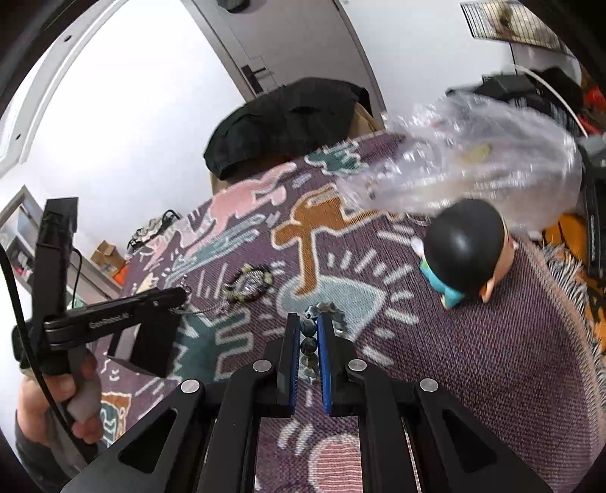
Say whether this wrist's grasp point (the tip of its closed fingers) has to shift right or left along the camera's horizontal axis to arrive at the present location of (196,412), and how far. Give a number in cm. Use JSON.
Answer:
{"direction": "left", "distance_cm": 3.4}

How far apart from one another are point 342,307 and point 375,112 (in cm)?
168.9

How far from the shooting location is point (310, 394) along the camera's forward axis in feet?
0.548

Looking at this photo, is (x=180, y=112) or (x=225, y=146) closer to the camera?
(x=225, y=146)

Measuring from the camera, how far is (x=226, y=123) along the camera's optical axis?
1.960 feet

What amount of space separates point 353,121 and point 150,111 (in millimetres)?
1595

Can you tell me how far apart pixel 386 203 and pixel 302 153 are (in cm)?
43.7

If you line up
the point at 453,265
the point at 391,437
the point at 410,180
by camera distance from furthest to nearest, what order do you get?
the point at 410,180, the point at 453,265, the point at 391,437

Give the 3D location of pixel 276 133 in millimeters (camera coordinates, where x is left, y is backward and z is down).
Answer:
(83, -571, -350)

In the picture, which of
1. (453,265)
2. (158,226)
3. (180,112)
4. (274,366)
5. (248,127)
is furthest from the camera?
(158,226)

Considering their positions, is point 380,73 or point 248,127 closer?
point 248,127

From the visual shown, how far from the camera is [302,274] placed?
0.846ft

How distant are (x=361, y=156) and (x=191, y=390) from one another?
40.0 cm

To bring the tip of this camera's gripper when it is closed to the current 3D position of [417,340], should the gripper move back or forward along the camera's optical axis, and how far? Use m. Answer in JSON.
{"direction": "forward", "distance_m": 0.029}

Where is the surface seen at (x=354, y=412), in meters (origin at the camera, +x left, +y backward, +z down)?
(-0.016, -0.065, 0.050)

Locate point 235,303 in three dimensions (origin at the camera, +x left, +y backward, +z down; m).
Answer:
(0.087, -0.273, 0.052)

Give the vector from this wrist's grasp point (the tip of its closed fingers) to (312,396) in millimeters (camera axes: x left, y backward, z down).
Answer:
(-3, -36, 72)

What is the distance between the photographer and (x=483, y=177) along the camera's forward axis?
126 millimetres

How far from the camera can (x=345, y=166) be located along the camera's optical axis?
374 millimetres

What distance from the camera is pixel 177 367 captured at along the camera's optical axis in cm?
24.3

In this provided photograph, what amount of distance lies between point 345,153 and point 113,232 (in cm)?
250.2

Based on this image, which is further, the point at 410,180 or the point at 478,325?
the point at 410,180

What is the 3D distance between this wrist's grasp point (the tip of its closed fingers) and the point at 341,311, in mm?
84

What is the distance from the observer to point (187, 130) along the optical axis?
1.336 metres

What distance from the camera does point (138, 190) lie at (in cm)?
156.5

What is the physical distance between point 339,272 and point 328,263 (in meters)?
0.019

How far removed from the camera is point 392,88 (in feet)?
3.484
